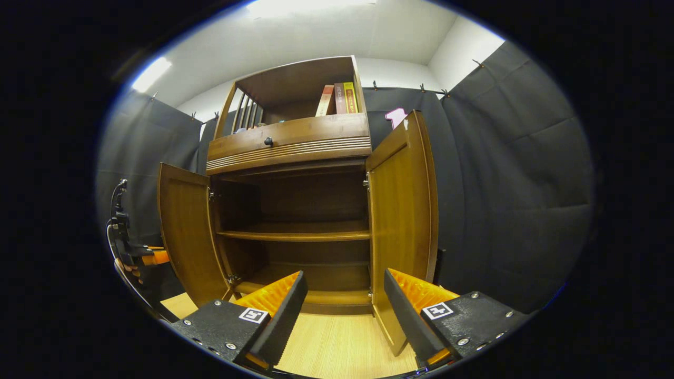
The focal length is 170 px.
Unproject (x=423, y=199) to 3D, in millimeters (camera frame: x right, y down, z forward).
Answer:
(92, 8, 166)

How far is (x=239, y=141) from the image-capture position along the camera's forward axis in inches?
17.98

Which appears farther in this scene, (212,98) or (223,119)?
(212,98)

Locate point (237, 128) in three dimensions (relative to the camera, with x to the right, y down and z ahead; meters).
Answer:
(-0.526, -0.382, 0.698)

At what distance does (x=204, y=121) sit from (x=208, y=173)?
1238 mm

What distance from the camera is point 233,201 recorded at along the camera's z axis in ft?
2.021

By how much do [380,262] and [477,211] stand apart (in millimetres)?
823

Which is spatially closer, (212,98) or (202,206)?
(202,206)

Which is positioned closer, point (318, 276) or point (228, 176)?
point (228, 176)

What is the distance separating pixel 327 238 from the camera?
1.521 ft

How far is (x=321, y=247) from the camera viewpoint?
0.868 meters

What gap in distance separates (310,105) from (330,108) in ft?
1.011

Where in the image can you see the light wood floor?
(337,342)

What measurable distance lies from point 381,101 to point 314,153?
2.972 ft

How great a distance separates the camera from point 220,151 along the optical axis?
0.456m

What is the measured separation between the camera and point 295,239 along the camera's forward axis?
473 mm

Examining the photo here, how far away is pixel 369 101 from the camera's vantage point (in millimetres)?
1006

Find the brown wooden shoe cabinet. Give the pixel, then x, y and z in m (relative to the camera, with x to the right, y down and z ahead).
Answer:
(287, 144), at (-0.146, -0.157, 0.444)

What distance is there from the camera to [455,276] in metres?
0.817

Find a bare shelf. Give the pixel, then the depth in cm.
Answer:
(295, 235), 50.0 cm
